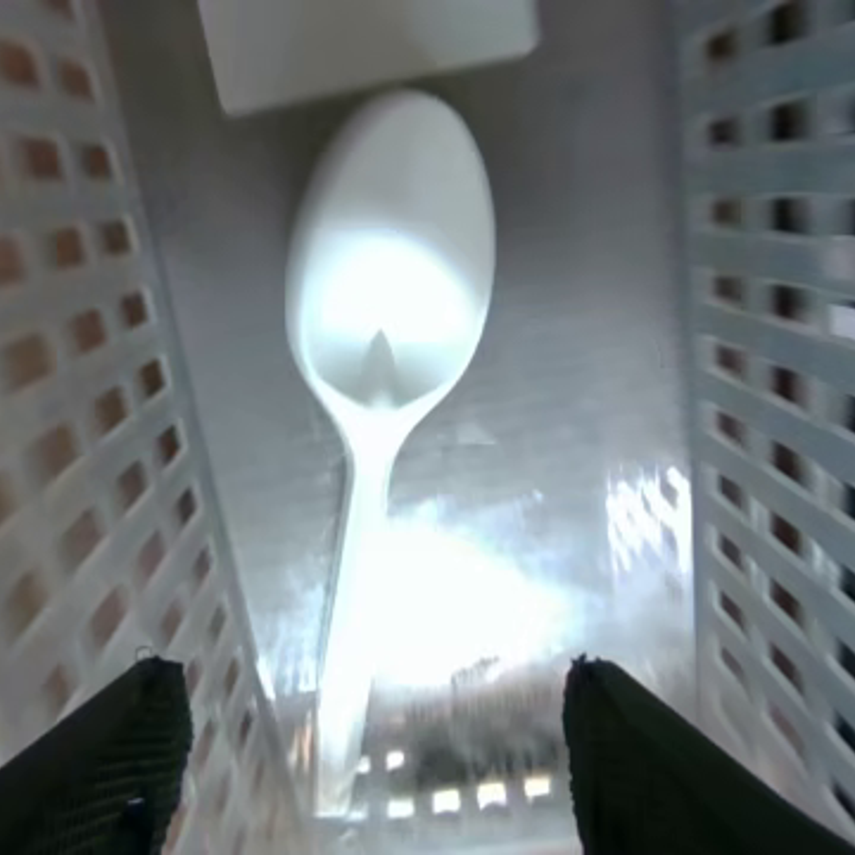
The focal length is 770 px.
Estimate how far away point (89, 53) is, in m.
0.144
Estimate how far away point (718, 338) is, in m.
0.145
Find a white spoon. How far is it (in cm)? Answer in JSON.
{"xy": [390, 274], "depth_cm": 14.0}
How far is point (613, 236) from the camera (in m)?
0.153
